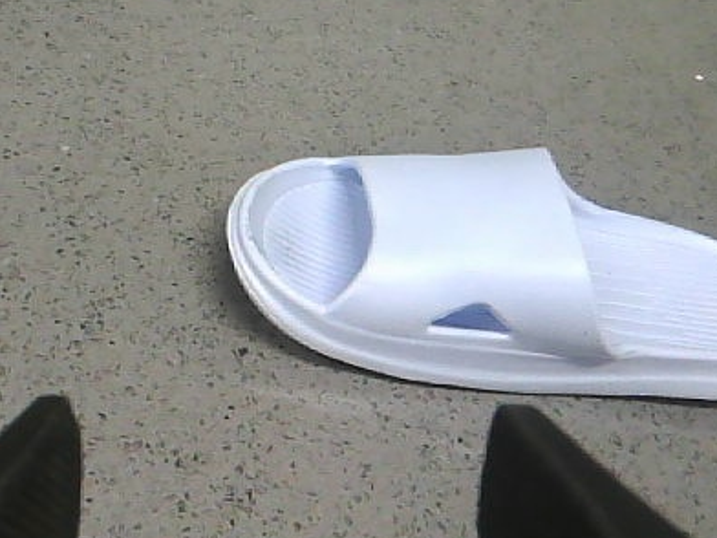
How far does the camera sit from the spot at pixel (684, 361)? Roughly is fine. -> Maybe 35 cm.
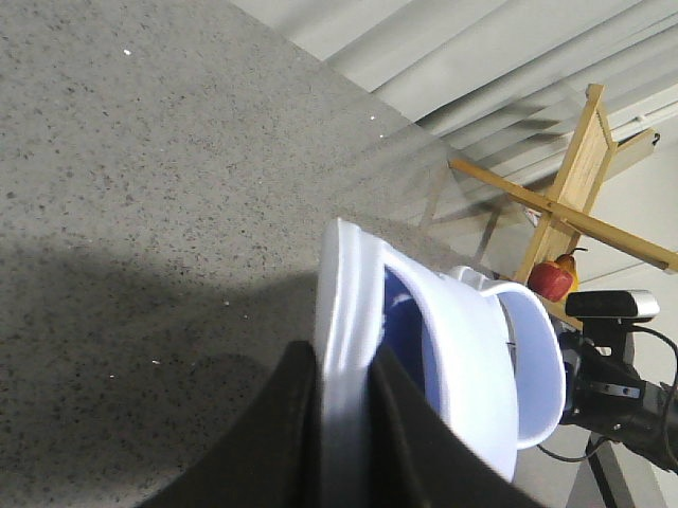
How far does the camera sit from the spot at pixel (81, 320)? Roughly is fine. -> Maybe 24 cm.
